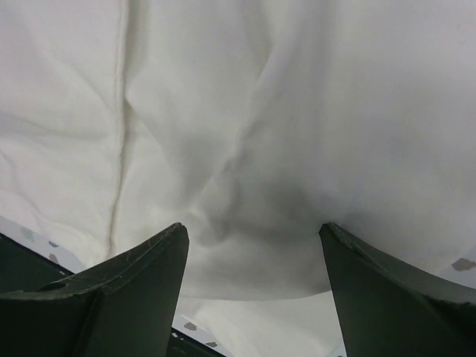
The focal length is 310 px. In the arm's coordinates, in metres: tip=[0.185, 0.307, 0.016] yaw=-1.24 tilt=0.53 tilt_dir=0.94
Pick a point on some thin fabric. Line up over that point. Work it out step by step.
Thin fabric: pixel (250, 122)
Where the gripper would land: (262, 218)
Gap right in the image ≈ -0.008 m
Gap up in the image ≈ 0.048 m
Image right, in the arm's axes = (cos(yaw), sin(yaw)) = (cos(-1.24), sin(-1.24)) = (0.325, -0.946)
Image up, in the arm's axes = (-sin(yaw), cos(yaw)) = (0.946, 0.325)
Move = gap right * image right + gap up * image up = -0.008 * (0.325, -0.946) + 0.048 * (0.946, 0.325) = (0.043, 0.023) m
New position = tip + move = (0.185, 0.307) + (0.043, 0.023) = (0.228, 0.330) m
Distance to move = sqrt(0.043^2 + 0.023^2) = 0.049 m
Lined up to begin with (within 0.02 m)? 0.049 >= 0.02, so no
